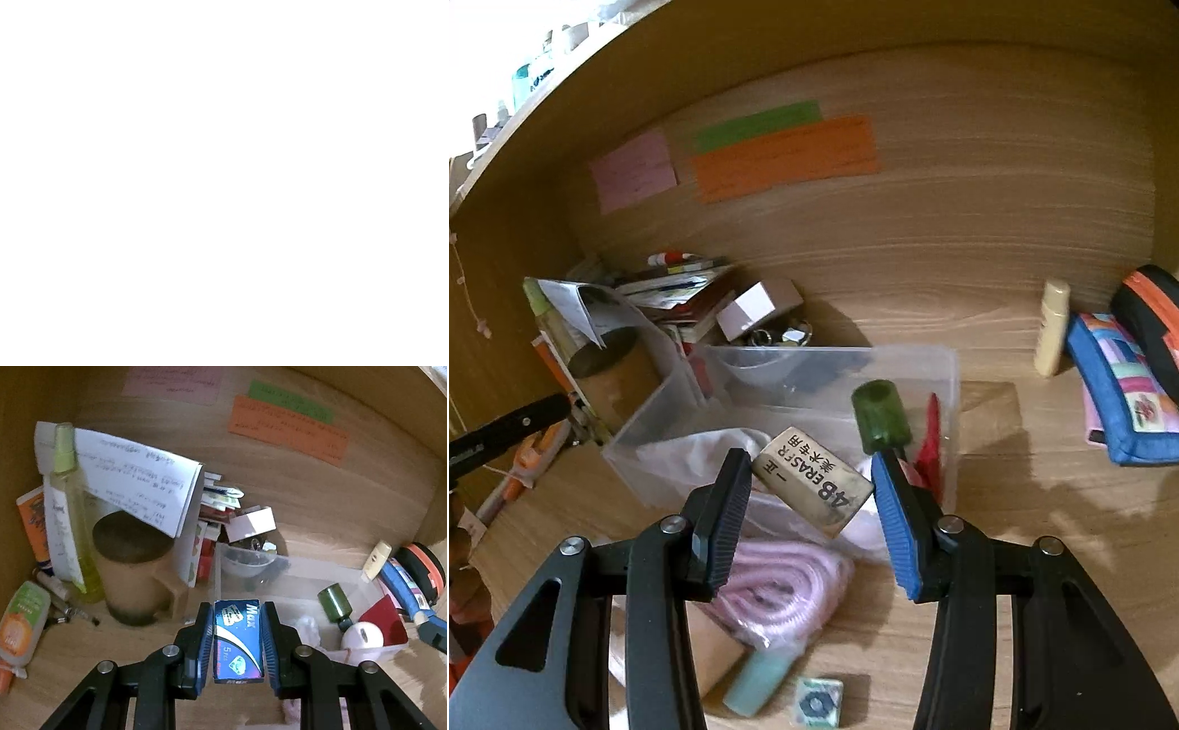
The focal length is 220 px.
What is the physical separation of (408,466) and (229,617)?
1.620 ft

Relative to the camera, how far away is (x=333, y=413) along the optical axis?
0.929 feet

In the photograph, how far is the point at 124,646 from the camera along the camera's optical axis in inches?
8.56

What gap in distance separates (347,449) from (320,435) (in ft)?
0.19

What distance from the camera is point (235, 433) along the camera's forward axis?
0.31m

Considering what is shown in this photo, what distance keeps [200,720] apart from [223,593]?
18.9 centimetres

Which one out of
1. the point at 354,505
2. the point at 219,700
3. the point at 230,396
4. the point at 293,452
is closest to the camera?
the point at 219,700

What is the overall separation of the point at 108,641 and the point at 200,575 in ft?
0.52

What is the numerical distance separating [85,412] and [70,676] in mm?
370

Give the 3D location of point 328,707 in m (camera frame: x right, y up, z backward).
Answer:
(0.028, -0.043, -0.043)

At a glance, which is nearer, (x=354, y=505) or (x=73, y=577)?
(x=73, y=577)

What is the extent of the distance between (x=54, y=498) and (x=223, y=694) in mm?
262

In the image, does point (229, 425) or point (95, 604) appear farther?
point (229, 425)

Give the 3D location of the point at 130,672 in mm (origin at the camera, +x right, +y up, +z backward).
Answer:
(-36, -46, -68)

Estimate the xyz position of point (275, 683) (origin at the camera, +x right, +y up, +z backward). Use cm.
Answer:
(1.7, -4.7, -6.5)

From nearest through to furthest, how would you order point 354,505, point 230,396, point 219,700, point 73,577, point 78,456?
1. point 78,456
2. point 219,700
3. point 73,577
4. point 230,396
5. point 354,505

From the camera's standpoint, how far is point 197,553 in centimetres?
29.1

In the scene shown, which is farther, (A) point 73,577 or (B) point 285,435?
(B) point 285,435

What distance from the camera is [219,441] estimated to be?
1.026 ft

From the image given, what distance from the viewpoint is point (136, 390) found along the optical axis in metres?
0.25

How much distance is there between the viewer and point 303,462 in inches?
13.16

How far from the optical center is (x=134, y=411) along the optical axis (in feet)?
0.89

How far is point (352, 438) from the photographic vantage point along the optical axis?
0.31 metres
